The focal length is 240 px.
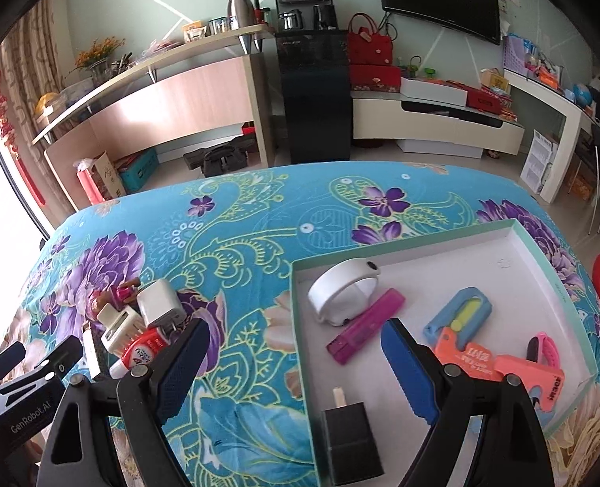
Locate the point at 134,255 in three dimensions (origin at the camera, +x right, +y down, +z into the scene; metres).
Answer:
(-0.227, 0.014, 0.278)

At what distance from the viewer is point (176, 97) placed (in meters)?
1.065

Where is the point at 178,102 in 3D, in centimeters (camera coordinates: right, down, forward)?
(-68.7, -81.9, 109.0)

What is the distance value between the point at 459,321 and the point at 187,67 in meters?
1.703

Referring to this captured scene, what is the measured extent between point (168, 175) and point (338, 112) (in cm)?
111.0

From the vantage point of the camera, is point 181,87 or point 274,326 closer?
point 274,326

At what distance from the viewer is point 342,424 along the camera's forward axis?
109 mm

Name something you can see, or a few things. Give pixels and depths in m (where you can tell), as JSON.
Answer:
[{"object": "magenta stick", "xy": [368, 326], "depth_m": 0.183}, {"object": "black charger", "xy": [352, 442], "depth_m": 0.100}, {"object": "teal tray", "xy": [407, 243], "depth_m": 0.220}, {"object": "white band", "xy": [344, 290]}]

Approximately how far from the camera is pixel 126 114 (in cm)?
106.2

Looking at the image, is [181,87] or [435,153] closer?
[181,87]

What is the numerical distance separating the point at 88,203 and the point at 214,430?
1606 mm

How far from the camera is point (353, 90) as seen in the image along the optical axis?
1144 millimetres

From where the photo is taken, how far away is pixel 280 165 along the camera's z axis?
1.245 metres

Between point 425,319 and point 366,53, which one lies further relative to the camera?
point 366,53

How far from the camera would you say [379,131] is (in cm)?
115.7

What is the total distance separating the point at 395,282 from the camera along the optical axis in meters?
0.216

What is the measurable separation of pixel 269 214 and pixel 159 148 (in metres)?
1.658

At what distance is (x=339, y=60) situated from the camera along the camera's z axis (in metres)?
0.862
